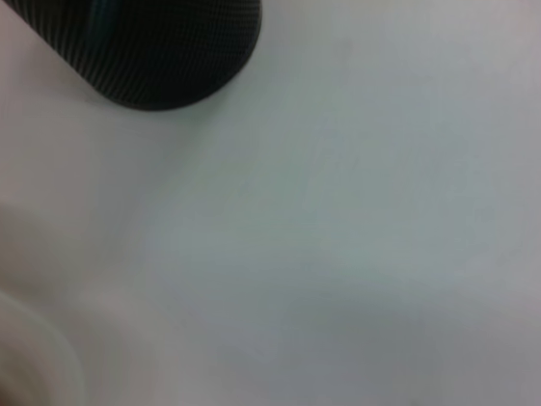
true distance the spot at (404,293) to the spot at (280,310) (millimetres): 43
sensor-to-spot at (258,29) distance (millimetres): 224
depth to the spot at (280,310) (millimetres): 204
